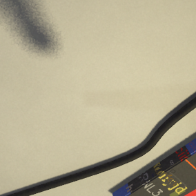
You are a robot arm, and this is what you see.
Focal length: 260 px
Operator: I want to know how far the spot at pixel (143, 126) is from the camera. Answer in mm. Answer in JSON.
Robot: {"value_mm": 208}
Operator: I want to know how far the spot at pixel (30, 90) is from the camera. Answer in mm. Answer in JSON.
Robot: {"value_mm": 182}
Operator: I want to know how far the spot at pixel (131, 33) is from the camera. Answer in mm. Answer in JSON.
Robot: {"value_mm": 171}
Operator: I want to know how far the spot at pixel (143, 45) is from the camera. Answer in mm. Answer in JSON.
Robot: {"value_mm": 176}
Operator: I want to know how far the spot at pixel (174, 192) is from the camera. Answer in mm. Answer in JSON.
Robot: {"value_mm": 231}
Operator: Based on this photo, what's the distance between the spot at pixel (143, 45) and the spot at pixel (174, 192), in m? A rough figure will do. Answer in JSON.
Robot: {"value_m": 0.13}
